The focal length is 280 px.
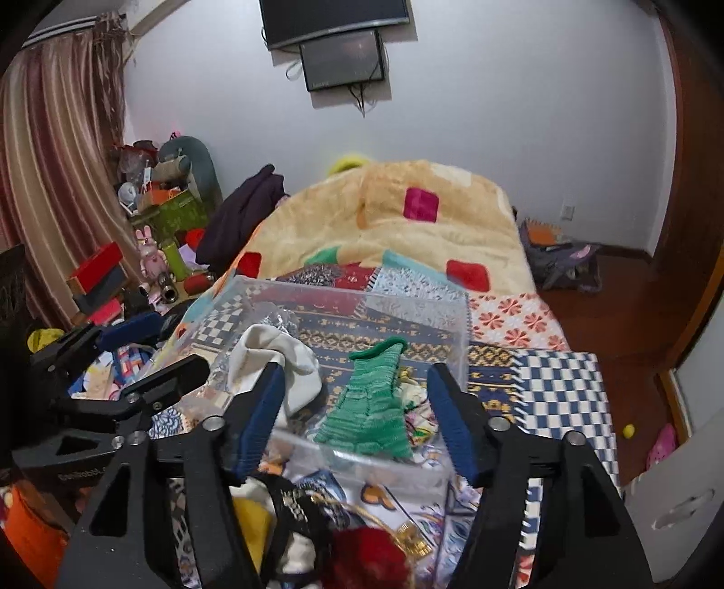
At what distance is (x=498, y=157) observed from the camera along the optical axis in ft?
3.86

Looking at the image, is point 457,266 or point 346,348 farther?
point 457,266

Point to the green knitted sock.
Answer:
[369,403]

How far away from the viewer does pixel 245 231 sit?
2.584 feet

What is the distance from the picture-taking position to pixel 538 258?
110.7 cm

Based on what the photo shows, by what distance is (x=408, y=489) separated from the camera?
0.18 meters

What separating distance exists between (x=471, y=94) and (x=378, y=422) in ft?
4.82

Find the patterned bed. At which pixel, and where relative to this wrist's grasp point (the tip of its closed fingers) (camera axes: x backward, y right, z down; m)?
[561, 389], offset (-0.100, 0.224, 0.060)

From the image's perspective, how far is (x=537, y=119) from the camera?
97.2 cm

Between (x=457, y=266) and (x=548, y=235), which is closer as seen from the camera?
(x=457, y=266)

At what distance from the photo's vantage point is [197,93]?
1.19 metres

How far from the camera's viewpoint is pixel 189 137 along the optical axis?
1.34 metres

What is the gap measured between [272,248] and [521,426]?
0.66 m

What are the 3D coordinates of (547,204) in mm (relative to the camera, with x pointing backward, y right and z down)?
(-1252, 1108, -548)

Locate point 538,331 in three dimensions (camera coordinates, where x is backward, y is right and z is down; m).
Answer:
(-0.360, 0.283, 0.048)

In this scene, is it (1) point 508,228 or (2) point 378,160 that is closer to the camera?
(1) point 508,228

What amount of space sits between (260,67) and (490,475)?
5.750 ft

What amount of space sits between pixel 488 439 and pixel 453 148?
4.877 feet

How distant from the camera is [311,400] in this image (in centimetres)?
24.2
